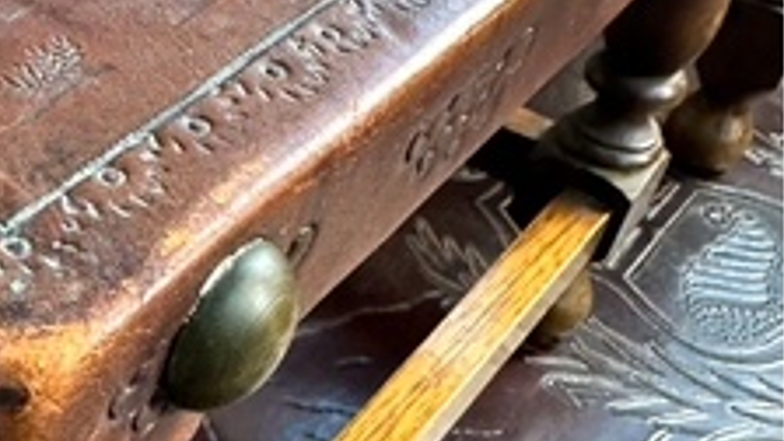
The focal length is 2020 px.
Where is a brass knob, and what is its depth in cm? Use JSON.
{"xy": [232, 330], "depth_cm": 39.0}
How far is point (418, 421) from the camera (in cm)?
61.8
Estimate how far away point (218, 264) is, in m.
0.389
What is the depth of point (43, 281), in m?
0.370
